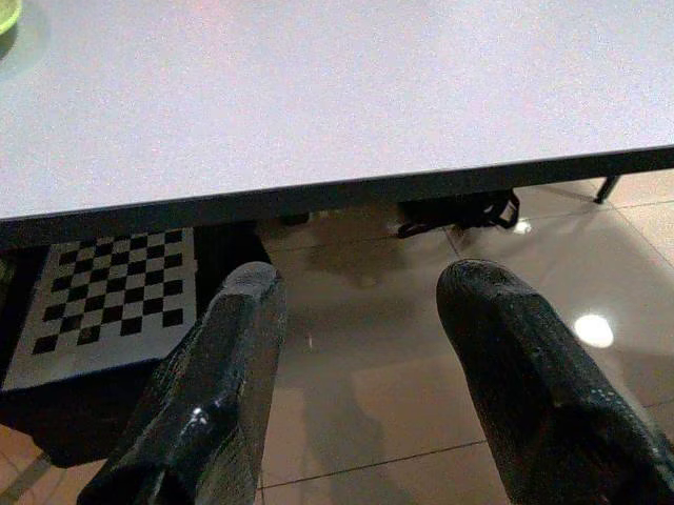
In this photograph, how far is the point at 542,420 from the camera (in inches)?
2.40

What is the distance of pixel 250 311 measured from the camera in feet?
0.240

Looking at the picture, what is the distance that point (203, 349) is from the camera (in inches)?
2.58

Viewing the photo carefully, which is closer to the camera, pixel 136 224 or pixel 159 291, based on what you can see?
pixel 136 224

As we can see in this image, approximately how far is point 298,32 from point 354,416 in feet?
2.391

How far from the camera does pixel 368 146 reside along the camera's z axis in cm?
19.2

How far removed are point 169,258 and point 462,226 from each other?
79.5 cm

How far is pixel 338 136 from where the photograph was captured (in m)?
0.196

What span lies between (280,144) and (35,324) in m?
0.656

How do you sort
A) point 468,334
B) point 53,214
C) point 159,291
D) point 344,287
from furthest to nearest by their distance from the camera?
point 344,287 → point 159,291 → point 53,214 → point 468,334

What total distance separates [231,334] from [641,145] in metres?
0.208

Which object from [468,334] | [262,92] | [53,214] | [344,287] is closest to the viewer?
[468,334]

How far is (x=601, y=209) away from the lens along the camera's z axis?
124.6 centimetres

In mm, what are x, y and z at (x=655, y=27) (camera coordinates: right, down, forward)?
(200, -138, 265)

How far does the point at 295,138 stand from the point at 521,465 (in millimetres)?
161

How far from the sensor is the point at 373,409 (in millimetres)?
829

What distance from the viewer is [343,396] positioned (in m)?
0.844

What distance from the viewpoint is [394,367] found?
2.889ft

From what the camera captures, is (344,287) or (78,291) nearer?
(78,291)

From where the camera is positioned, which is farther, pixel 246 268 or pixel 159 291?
pixel 159 291

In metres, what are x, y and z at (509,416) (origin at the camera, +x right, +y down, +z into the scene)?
(0.029, 0.028, 0.071)

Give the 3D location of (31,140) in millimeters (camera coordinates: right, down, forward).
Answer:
(-141, -49, 195)
